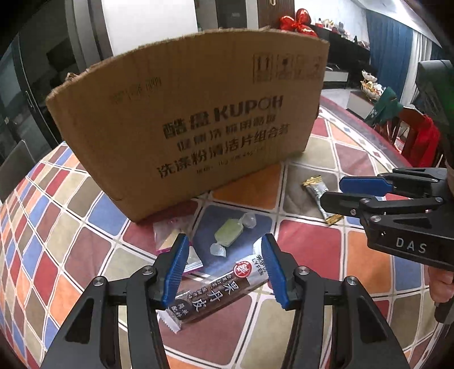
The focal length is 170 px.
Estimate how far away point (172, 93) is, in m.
0.09
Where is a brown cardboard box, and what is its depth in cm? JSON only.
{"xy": [164, 122], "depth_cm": 10.4}
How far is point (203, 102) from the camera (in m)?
0.11
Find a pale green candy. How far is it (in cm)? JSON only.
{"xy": [230, 230], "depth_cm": 15.2}
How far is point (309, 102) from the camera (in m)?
0.14
